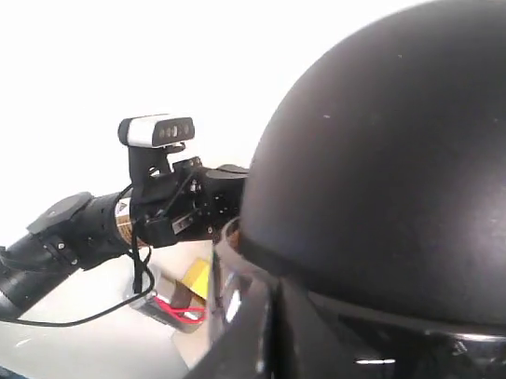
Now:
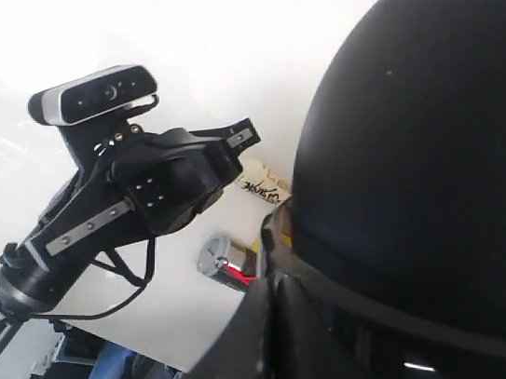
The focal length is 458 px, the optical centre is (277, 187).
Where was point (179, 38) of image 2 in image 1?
[126, 70]
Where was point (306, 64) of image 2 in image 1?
[246, 106]
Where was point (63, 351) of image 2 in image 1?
out of view
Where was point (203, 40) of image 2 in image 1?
[150, 74]
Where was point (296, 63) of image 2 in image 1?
[238, 104]
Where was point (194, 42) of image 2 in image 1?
[140, 75]
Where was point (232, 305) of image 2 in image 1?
[157, 340]
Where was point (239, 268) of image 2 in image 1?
[168, 300]
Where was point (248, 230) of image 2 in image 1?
[179, 262]
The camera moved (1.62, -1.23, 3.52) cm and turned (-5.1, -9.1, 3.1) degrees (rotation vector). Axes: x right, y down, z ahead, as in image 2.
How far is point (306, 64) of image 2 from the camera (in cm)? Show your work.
Match in image 1: (246, 106)
Lens distortion: small
Corrected for the turn = (246, 106) rotated by (5.1, 9.1, -3.1) degrees = (313, 63)
Parallax in x = 313 − 306 = 7 px, too small to triangulate
Estimated depth ≈ 76.2 cm
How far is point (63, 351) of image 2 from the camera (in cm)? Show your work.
Match in image 1: out of view, so can't triangulate
Estimated depth ≈ 186.0 cm
